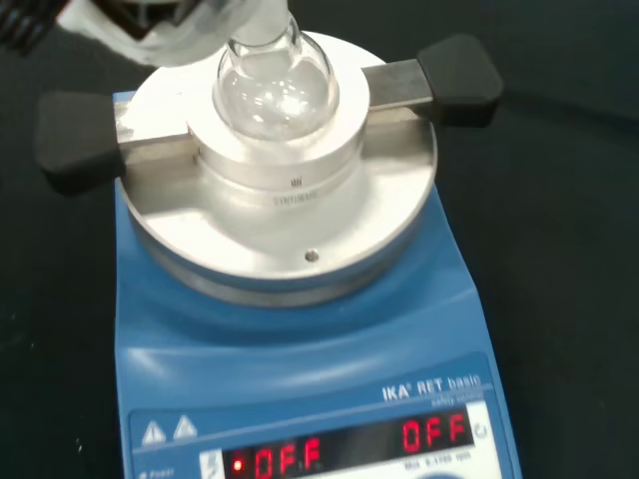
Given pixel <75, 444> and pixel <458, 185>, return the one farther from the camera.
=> pixel <458, 185>
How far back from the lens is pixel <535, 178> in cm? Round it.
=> about 38 centimetres
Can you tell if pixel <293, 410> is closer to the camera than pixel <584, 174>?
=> yes
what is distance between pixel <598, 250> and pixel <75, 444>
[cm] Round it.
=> about 30 centimetres
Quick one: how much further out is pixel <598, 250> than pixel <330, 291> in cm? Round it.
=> about 9 centimetres
